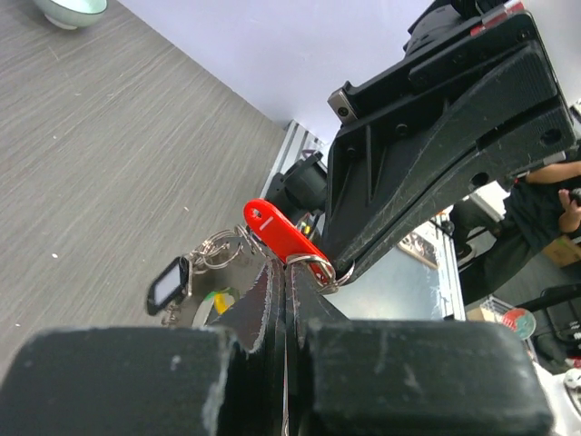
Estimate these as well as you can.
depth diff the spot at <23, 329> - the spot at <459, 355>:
30.8cm
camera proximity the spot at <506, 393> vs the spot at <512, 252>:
the spot at <506, 393>
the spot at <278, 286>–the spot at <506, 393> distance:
8.5cm
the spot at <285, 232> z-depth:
15.4cm
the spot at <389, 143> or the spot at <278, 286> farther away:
the spot at <389, 143>
